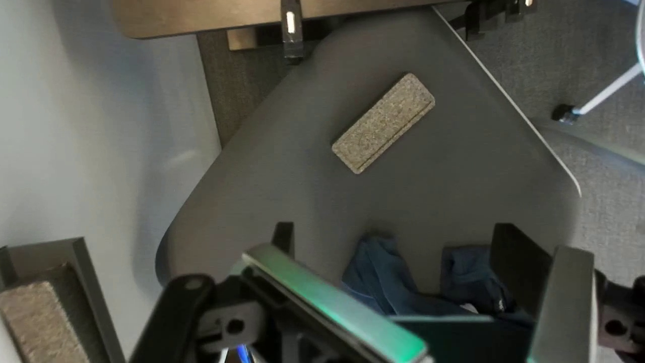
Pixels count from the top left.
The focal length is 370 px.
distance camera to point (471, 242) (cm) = 51
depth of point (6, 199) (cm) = 37
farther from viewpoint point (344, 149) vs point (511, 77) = point (511, 77)
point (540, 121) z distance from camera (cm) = 128
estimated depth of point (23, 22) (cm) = 43
